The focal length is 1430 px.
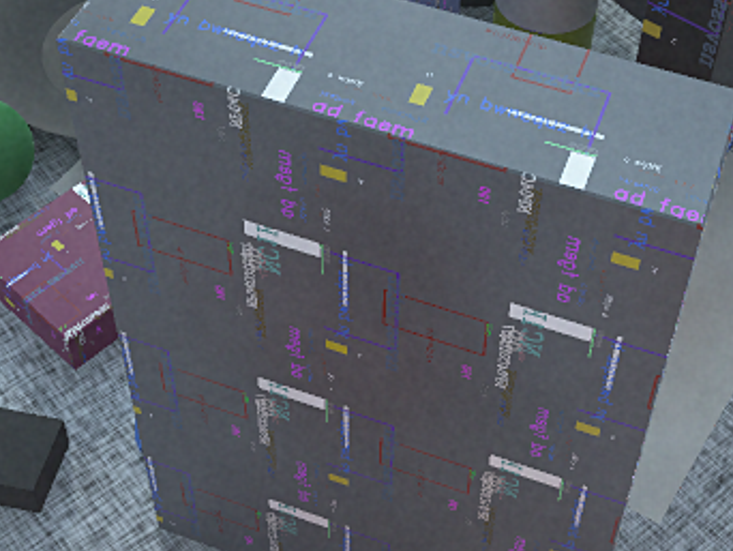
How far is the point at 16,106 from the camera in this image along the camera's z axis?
789 mm

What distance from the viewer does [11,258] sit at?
0.716 metres

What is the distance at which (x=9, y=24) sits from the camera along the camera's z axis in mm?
838

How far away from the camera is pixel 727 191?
30.64 inches

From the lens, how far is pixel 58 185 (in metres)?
0.779

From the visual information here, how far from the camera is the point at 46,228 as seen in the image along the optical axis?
728mm

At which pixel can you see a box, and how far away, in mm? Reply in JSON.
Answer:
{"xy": [389, 281], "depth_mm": 449}

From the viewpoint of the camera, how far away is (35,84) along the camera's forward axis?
814 millimetres
